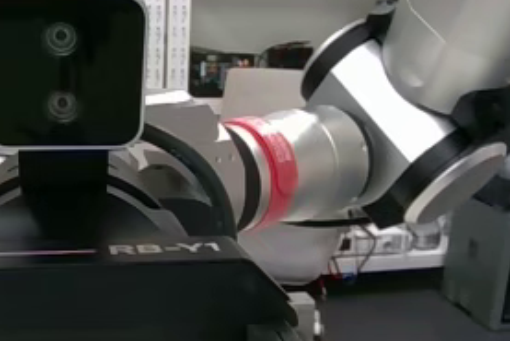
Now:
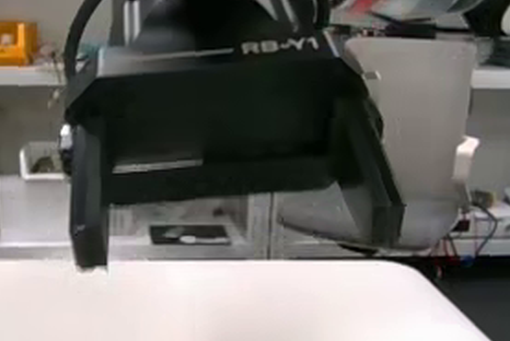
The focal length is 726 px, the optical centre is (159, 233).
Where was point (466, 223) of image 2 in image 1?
[348, 242]
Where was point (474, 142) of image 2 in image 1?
hidden
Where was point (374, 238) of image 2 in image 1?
moved
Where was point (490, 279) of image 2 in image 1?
[373, 294]
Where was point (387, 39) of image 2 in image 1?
[268, 70]
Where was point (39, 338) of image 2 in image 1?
out of view
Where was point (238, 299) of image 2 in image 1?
out of view
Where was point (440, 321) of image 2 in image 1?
out of view
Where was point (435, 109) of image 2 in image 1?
hidden
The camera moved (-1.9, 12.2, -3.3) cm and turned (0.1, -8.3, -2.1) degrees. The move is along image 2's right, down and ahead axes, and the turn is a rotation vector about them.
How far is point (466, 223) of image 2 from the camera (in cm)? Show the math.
In image 1: (348, 242)
Lens distortion: small
Without the rotation = (348, 242) rotated by (-0.1, 8.3, 2.1) degrees = (465, 253)
Shift in y = 253 - 223 = 30 px
Pixels from centre = 253 - 233 = 20 px
Depth = (focal length × move down - pixels from centre × move ahead) / shift = (726 × 12.2 - 20 × (-3.3)) / 30 = (8857.2 - (-66)) / 30 = 8923.2 / 30 = 297.4 cm
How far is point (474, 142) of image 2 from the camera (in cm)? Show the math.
In image 1: hidden, so can't triangulate
Depth by eye ≈ 220.0 cm
